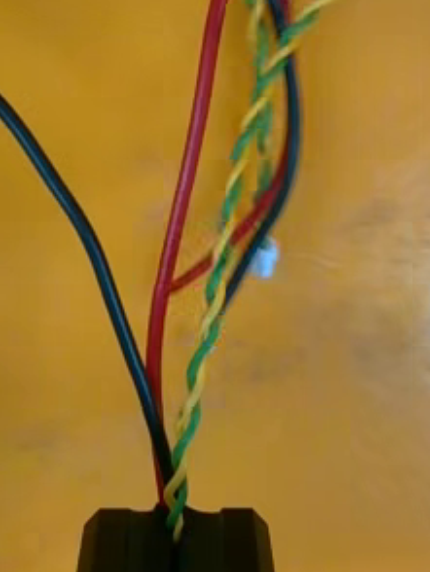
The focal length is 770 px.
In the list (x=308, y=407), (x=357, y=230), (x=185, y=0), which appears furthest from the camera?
(x=308, y=407)

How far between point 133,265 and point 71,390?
0.097ft

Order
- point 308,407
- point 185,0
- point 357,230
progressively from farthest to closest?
1. point 308,407
2. point 357,230
3. point 185,0

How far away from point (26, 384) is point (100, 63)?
6.3 centimetres

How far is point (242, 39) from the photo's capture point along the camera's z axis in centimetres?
10.9

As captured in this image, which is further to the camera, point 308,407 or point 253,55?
point 308,407

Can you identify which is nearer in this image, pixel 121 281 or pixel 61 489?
pixel 121 281

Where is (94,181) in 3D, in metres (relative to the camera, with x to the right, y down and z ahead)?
(-0.019, -0.017, 0.121)

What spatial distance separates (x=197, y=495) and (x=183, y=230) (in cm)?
6.2

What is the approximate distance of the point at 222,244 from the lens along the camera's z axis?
0.125 meters

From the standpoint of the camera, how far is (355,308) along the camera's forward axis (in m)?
0.140

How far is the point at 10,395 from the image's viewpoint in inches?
5.70

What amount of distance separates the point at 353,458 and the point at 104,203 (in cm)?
7.6

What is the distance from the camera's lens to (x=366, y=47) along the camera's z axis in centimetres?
11.2

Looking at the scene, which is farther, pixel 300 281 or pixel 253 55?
pixel 300 281

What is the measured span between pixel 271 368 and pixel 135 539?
0.049 meters

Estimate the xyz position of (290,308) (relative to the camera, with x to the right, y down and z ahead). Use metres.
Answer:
(0.013, 0.004, 0.139)

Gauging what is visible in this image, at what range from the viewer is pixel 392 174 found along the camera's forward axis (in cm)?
12.5

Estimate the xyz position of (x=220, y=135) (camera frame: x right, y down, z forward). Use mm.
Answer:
(1, -23, 118)

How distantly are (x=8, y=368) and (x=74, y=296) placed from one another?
20mm

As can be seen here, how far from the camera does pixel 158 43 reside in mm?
108

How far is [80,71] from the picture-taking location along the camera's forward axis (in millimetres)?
110

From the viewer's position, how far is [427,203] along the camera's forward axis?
0.129 m
